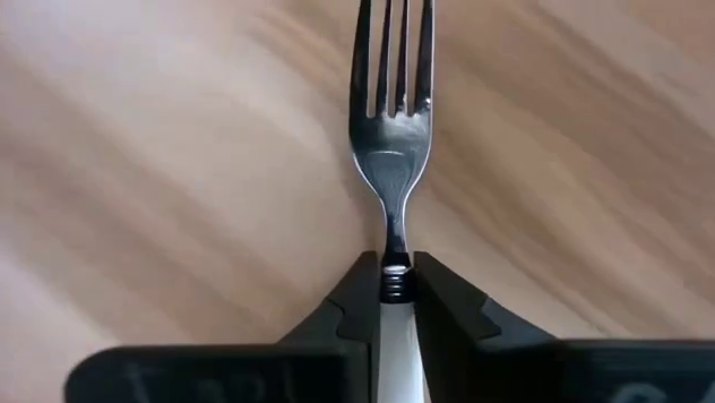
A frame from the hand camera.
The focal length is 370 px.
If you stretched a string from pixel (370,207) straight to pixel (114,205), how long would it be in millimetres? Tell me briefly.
Approximately 85 mm.

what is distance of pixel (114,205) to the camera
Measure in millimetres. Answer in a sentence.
It's 122 mm away.

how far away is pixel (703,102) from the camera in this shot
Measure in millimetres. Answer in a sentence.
The depth is 104 mm.

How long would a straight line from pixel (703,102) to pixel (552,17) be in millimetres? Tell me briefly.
Estimated: 50 mm.

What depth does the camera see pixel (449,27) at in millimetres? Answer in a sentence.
The depth is 110 mm.

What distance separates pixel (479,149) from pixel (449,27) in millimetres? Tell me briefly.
Straight line: 38 mm.

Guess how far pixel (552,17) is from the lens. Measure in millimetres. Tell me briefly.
Somewhere near 107 mm.

